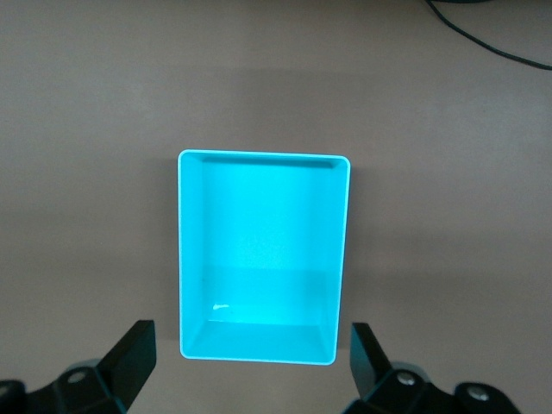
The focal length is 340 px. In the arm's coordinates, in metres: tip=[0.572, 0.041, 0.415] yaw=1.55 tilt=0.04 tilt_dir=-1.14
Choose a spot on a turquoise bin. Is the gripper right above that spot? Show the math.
Turquoise bin: at (263, 215)
Spot straight below the gripper: (277, 212)
Offset right in the picture ~ -0.023 m
Offset up in the picture ~ -0.004 m
Picture right, in the arm's axes = (cos(yaw), sin(yaw)) = (cos(1.55), sin(1.55)) = (0.021, 1.000)
Picture up, in the arm's axes = (-sin(yaw), cos(yaw)) = (-1.000, 0.021)
Move = offset right * picture right + offset up * picture up = -0.023 * (0.021, 1.000) + (-0.004) * (-1.000, 0.021) = (0.004, -0.023) m
Goal = tip + move = (0.572, 0.041) + (0.004, -0.023) = (0.576, 0.018) m
Length of the move = sqrt(0.004**2 + (-0.023)**2) = 0.023 m
Lined up (within 0.02 m)? 0.023 >= 0.02, so no
